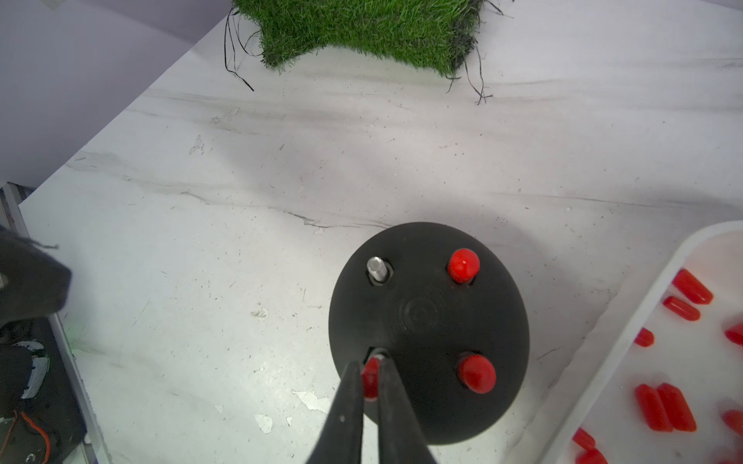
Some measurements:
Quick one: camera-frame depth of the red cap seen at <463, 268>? About 11.3 cm
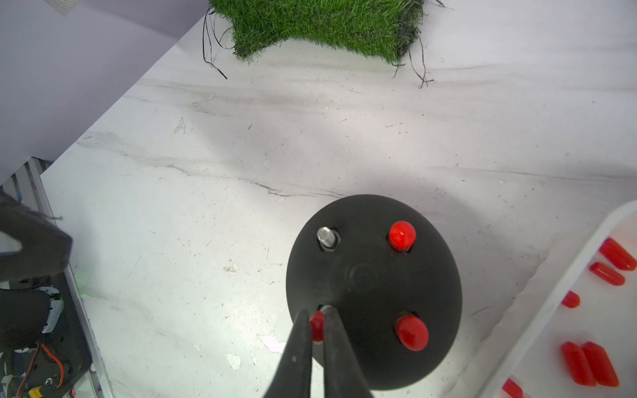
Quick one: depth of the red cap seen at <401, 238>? About 10.9 cm
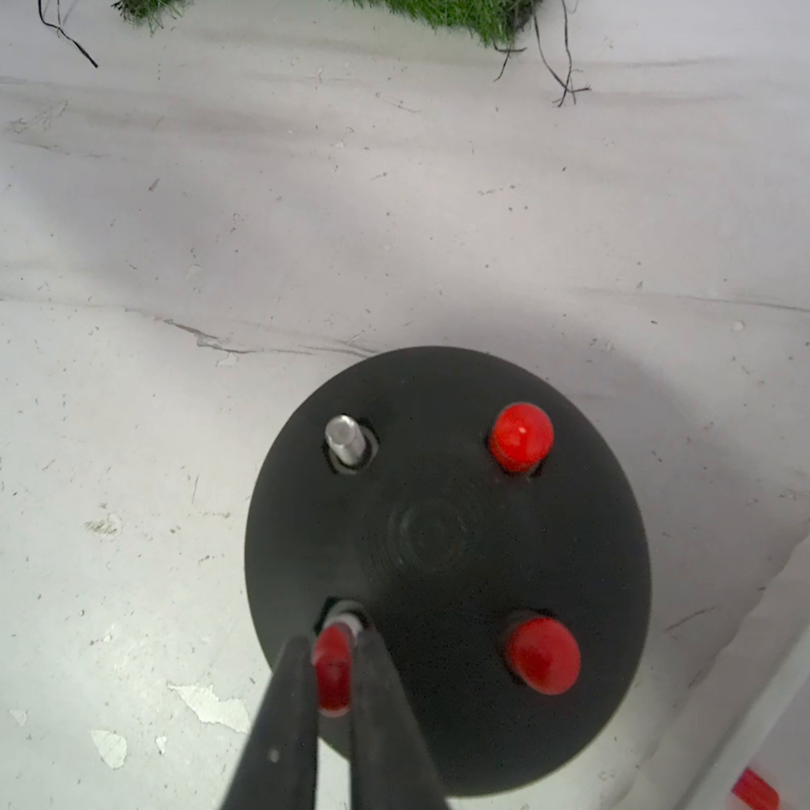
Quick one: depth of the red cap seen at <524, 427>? About 11.4 cm
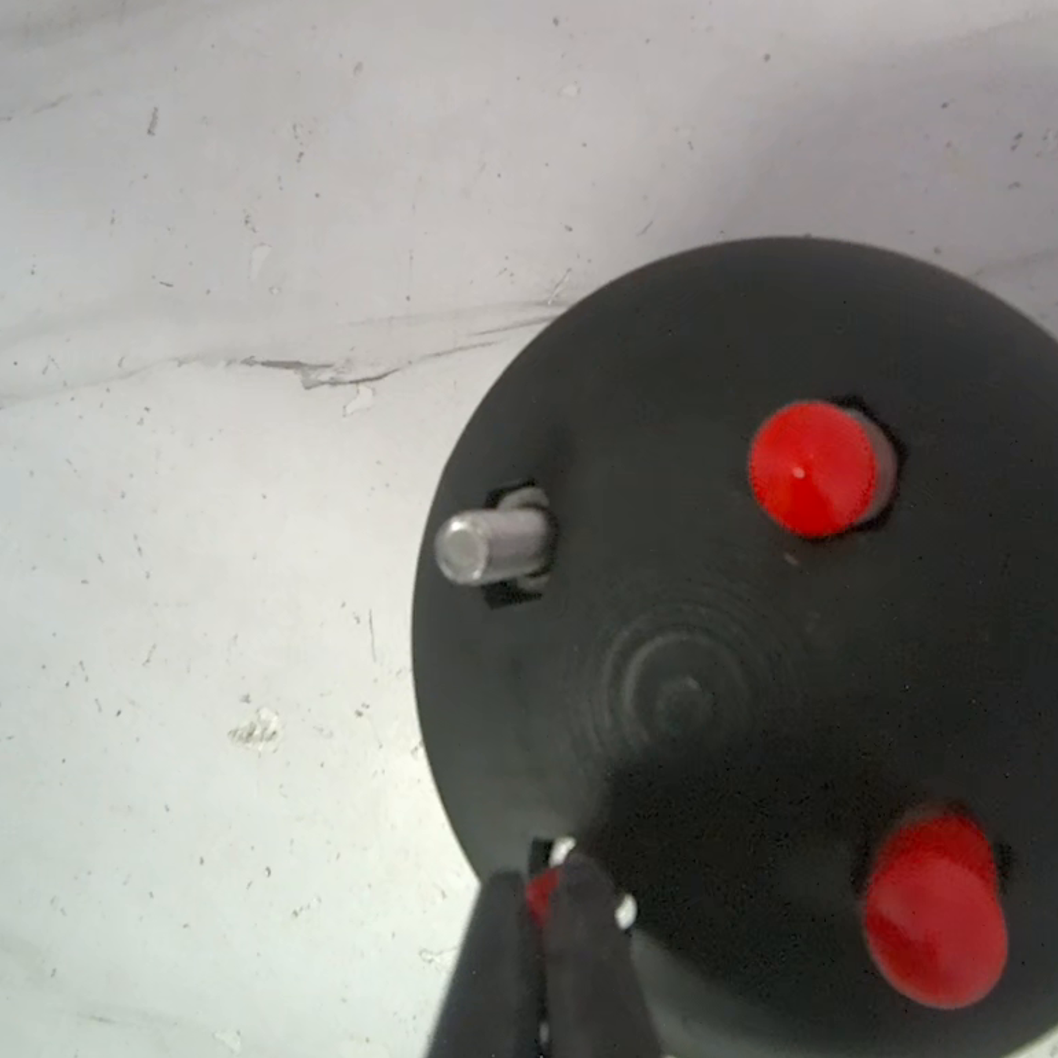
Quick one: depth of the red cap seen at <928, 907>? About 8.3 cm
